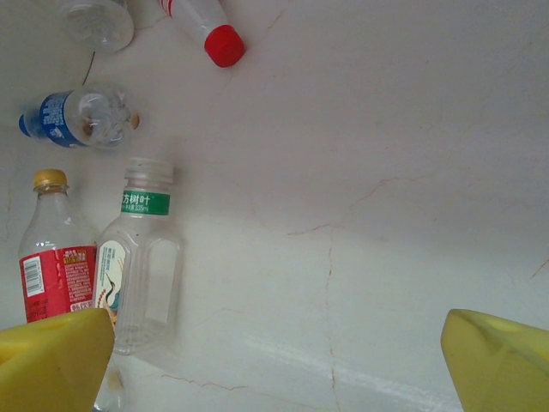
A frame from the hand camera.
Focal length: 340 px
Not the pixel distance, the real one: how far is the surface at x=135, y=312 from the surface at x=181, y=73? Give it in centimeters. Just the number.
22.3
Is it the surface at x=298, y=318 or the surface at x=214, y=84 that's farther from the camera?
surface at x=214, y=84
Estimate the distance that separates the surface at x=214, y=84 and the surface at x=281, y=258. Give it in centimeters. Just the number.
16.8
Taking 10 cm as the threshold, is the surface at x=465, y=269 beyond it from the camera? True or false?
True.
Estimate, in the real 3D scene, the distance from the surface at x=156, y=90 to the surface at x=298, y=318. Give it in centimeters. Just the number.
25.8
What's the camera's distance to the surface at x=181, y=73? Give it in centimeters. Just the number.
32.6
Which of these is closer to the viewer: the surface at x=135, y=312 or the surface at x=156, y=90?
surface at x=135, y=312
